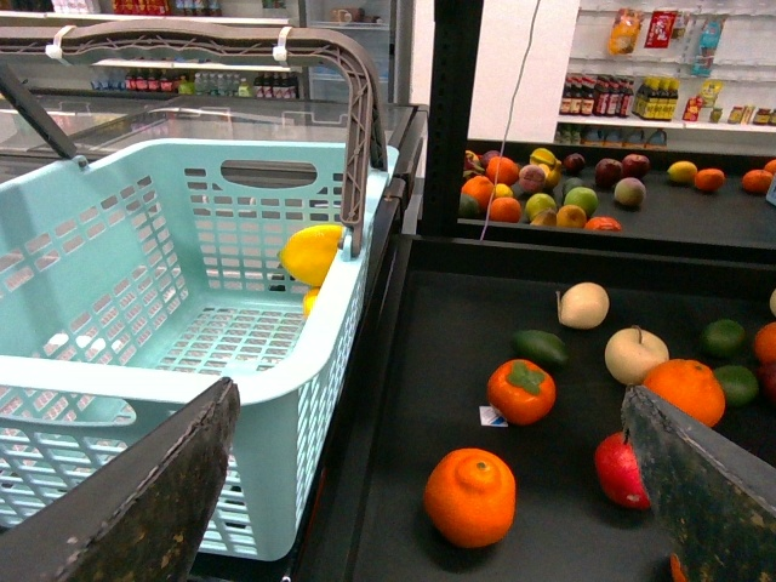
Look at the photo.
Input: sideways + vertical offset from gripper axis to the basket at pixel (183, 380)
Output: 3.4 in left / 2.0 in down.
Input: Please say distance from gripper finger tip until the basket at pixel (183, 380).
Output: 4.7 in.
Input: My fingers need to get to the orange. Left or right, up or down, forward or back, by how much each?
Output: 2.7 in right / 12.3 in down / 8.5 in forward.
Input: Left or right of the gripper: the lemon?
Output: Left.
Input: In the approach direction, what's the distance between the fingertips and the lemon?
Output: 14.1 in.
